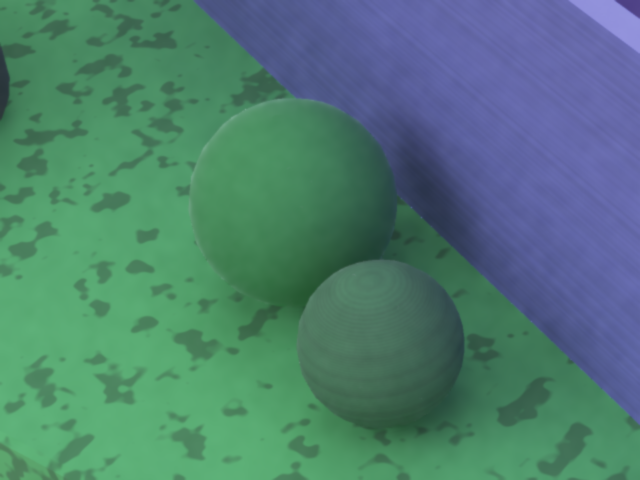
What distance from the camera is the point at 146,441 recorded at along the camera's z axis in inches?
23.87

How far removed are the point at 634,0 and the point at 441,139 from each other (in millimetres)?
65

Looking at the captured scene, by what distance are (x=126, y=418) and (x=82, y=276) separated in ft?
0.212

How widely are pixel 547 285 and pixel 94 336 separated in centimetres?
13.0

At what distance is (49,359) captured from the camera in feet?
2.093

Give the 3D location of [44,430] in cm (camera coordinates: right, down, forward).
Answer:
(-7.3, 5.1, 61.5)

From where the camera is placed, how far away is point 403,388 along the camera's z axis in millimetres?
572

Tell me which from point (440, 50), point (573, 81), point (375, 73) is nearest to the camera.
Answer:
point (573, 81)

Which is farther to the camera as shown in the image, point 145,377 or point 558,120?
point 145,377

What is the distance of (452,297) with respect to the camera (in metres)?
0.634

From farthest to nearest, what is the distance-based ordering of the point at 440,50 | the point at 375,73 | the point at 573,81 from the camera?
the point at 375,73 > the point at 440,50 > the point at 573,81

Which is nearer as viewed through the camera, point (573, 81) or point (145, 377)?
point (573, 81)

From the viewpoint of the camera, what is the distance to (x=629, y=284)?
555mm

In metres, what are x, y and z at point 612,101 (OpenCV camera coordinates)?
(0.066, -0.031, 0.523)

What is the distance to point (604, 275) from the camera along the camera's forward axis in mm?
566

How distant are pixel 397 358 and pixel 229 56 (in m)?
0.201

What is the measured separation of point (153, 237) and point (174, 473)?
0.329 feet

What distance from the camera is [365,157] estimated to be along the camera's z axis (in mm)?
613

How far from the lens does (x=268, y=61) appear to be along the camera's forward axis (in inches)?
28.68

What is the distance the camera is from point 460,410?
1.962 feet

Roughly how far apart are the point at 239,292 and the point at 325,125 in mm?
63

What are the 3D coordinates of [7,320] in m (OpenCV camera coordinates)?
(-0.088, 0.023, 0.654)
